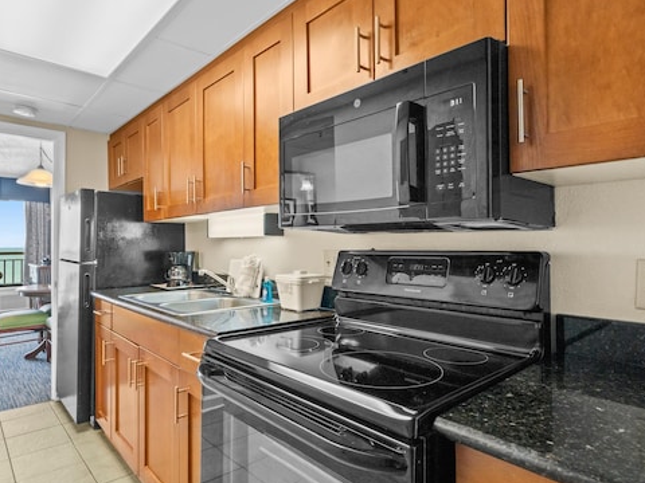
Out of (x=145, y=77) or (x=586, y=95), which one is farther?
(x=145, y=77)

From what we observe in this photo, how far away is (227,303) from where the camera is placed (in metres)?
2.31

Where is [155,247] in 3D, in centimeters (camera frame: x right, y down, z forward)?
(-122, 5, 294)

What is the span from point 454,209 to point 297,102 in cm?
86

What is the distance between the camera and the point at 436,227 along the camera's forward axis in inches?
50.4

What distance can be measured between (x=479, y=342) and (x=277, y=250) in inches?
49.0

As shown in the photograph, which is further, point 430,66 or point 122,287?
point 122,287

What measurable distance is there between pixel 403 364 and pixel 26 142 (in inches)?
188

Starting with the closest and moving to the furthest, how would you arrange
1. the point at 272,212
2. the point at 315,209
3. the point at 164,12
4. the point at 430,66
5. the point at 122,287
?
1. the point at 430,66
2. the point at 315,209
3. the point at 164,12
4. the point at 272,212
5. the point at 122,287

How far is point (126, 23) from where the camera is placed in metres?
1.76

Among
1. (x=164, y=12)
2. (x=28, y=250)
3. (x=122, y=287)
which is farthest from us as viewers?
(x=28, y=250)

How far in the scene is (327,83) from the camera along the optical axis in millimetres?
1475

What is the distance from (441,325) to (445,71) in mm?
729

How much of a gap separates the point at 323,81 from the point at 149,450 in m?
1.79

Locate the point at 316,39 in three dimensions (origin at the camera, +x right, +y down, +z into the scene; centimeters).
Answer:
(-2, -75, 153)

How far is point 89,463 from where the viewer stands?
2.22m

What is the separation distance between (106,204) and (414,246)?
2.16 metres

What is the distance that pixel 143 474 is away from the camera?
190 centimetres

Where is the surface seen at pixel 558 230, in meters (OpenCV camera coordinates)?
(0.68, -0.03, 1.20)

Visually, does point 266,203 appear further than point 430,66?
Yes

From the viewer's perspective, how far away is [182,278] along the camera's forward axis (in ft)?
9.10

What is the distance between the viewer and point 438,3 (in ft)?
3.72

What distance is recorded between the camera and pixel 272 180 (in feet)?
5.53
